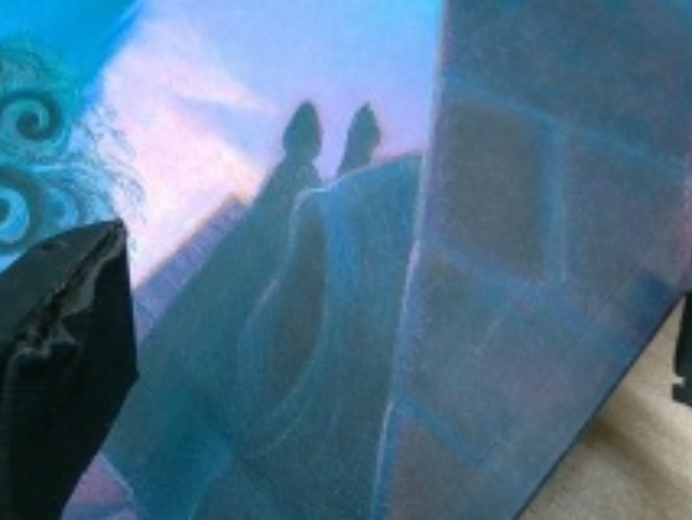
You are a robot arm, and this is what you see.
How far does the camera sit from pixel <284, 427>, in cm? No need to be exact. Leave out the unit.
10

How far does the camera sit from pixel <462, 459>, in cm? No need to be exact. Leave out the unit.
10

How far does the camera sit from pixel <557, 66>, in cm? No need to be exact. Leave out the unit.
13

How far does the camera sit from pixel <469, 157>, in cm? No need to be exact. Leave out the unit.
12

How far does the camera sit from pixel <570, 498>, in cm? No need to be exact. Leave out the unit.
13

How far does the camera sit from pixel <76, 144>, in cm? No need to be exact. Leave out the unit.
14

